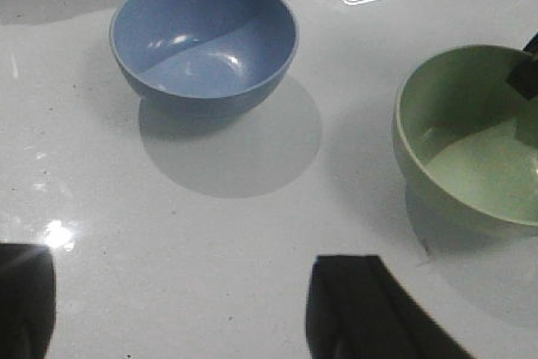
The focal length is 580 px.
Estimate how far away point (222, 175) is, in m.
0.411
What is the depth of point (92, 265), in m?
0.370
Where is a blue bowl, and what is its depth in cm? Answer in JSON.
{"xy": [203, 42], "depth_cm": 48.1}
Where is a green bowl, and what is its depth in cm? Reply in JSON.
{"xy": [482, 151], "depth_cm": 40.8}
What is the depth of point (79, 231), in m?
0.385
